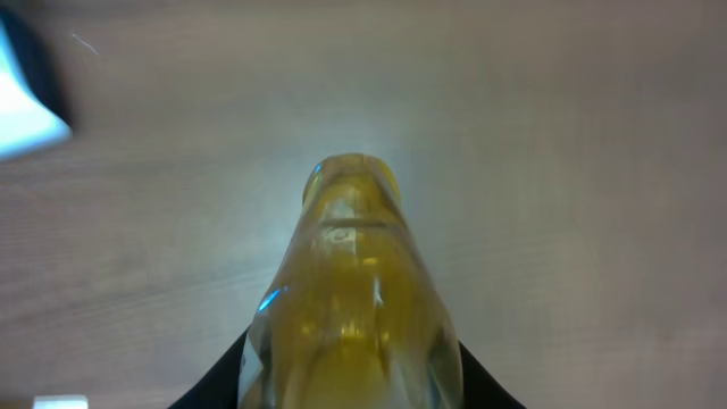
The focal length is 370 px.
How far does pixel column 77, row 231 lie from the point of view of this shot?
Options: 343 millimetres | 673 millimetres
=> 343 millimetres
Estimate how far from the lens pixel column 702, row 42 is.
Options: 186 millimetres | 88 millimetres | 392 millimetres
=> 392 millimetres
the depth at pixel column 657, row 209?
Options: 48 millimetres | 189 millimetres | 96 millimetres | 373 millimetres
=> 373 millimetres
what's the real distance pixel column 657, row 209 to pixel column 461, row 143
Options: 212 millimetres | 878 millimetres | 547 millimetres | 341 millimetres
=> 212 millimetres
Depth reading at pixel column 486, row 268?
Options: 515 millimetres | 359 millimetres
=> 359 millimetres
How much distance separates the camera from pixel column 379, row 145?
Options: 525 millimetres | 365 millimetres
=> 365 millimetres
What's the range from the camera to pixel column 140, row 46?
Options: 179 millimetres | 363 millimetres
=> 363 millimetres
